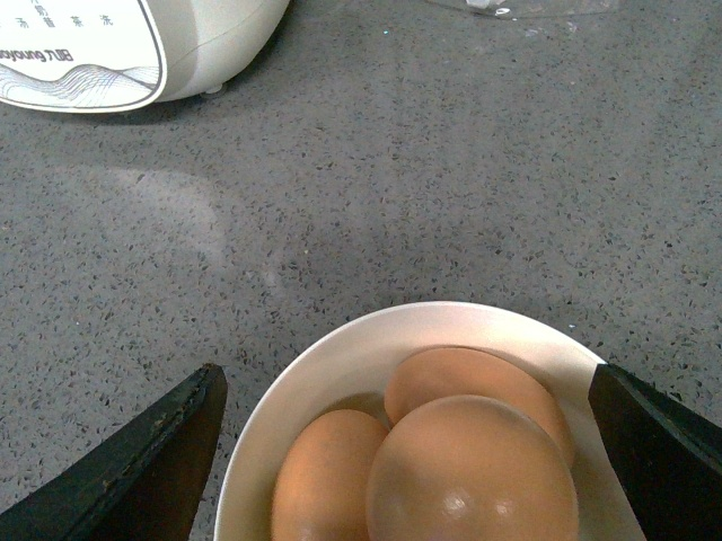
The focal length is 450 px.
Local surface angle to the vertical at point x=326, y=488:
89°
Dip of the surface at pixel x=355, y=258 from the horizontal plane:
0°
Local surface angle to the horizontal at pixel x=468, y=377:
10°
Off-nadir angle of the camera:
34°
